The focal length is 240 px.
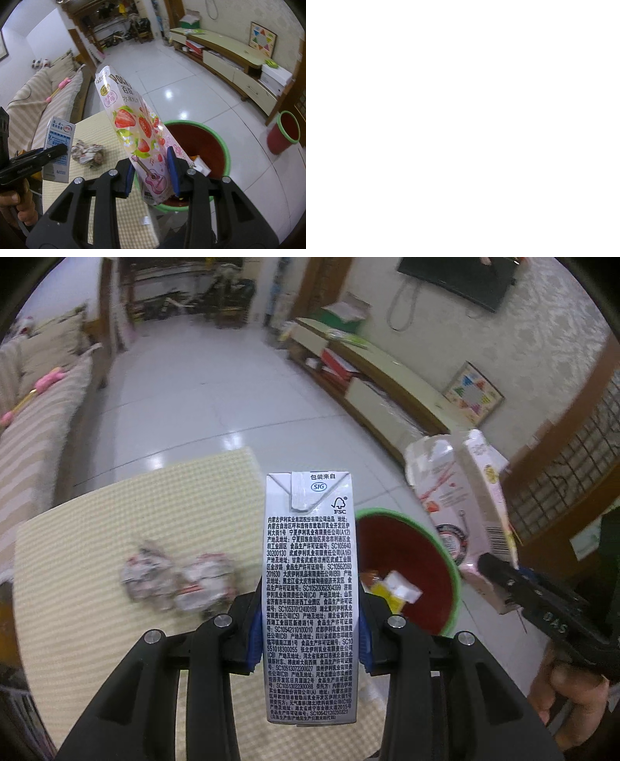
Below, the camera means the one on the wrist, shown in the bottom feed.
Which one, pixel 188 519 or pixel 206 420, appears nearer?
pixel 188 519

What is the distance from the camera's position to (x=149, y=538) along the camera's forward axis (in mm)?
277

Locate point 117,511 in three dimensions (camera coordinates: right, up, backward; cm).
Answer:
(-30.1, 1.2, -27.9)

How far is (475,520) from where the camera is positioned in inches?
6.06

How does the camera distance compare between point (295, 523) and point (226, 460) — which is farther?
point (226, 460)

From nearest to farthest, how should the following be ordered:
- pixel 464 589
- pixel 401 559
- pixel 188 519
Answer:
pixel 188 519
pixel 401 559
pixel 464 589

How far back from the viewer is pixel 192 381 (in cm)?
124.4

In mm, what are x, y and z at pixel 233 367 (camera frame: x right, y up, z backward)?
(-569, 1103, -1433)

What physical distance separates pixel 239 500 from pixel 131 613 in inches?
9.01

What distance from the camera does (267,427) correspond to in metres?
1.132

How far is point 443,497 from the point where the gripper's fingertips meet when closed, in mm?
125

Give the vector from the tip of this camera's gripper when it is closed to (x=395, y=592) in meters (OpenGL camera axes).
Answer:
(0.147, -0.093, -0.248)

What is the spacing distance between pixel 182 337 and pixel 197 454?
6.599 feet

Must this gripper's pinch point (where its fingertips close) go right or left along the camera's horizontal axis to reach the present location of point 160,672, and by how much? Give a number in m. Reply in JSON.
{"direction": "left", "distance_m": 0.045}

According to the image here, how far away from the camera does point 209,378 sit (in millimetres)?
1298

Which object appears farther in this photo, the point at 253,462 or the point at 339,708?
the point at 253,462

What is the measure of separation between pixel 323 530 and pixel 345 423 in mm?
1368

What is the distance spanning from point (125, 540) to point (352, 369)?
140.7 centimetres

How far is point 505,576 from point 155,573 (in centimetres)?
32.7

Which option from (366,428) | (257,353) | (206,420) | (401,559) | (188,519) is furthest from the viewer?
(257,353)

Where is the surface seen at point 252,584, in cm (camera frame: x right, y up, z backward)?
(-7.4, -8.4, -28.9)

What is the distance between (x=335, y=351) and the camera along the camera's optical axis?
1.238 metres

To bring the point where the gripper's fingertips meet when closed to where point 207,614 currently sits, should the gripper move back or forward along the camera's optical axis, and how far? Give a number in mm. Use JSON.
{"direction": "forward", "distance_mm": 116}

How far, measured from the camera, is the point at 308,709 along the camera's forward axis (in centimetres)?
7.3

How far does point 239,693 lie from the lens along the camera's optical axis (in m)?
0.210

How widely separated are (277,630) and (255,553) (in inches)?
9.39

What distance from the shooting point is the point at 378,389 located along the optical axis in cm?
114.6
